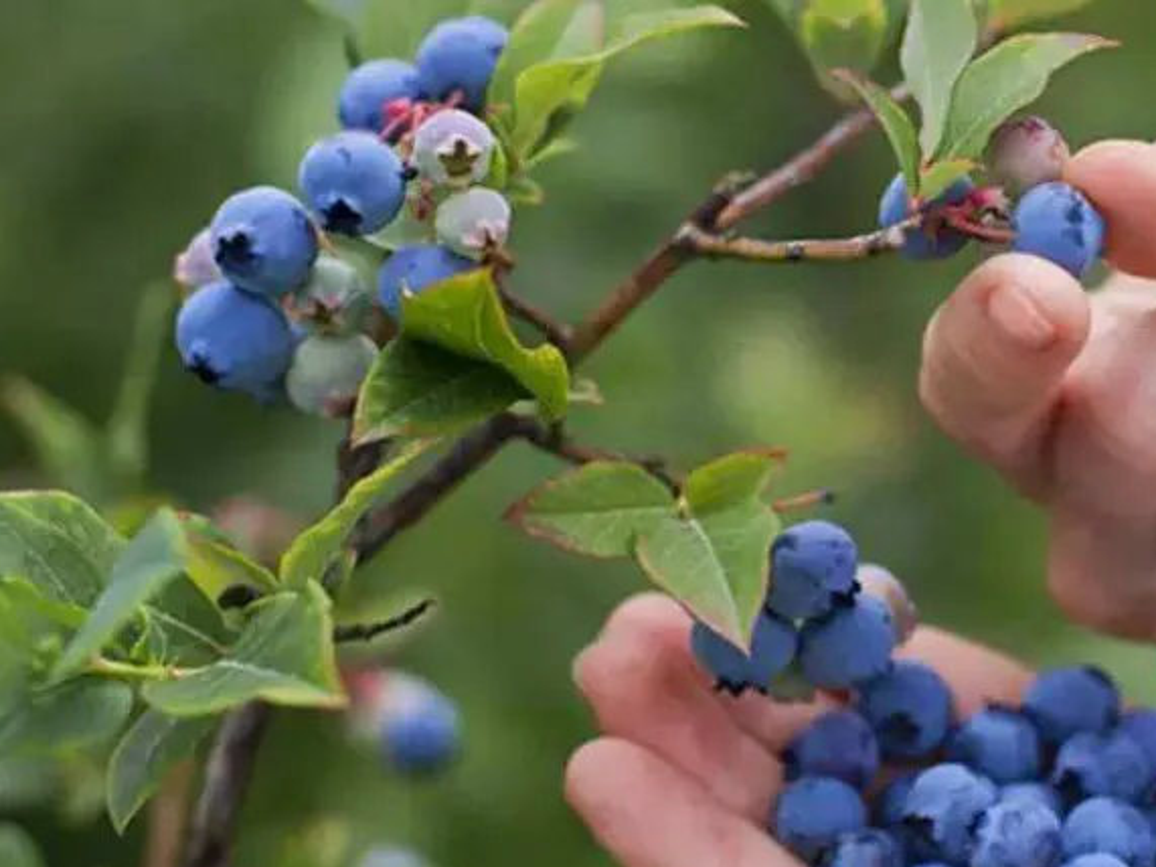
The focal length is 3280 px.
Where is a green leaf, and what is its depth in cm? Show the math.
Pixel: (264, 663)
Edge pixels: (156, 710), (333, 631)
Span in pixels = sqrt((333 - 156)**2 + (710 - 631)**2) = 194 px
True span ~ 2.3 cm
Depth = focal length * true span / span in pixels = 3280 * 2.3 / 194 = 38.9 cm
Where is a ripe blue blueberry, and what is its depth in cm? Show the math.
Pixel: (233, 339)
Edge pixels: (179, 308), (288, 367)
Span in pixels = sqrt((288 - 179)**2 + (367 - 308)**2) = 124 px
True span ~ 1.7 cm
Depth = focal length * true span / span in pixels = 3280 * 1.7 / 124 = 45.0 cm
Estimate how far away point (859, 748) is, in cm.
52.3
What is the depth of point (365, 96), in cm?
46.3
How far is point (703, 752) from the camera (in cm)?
54.2
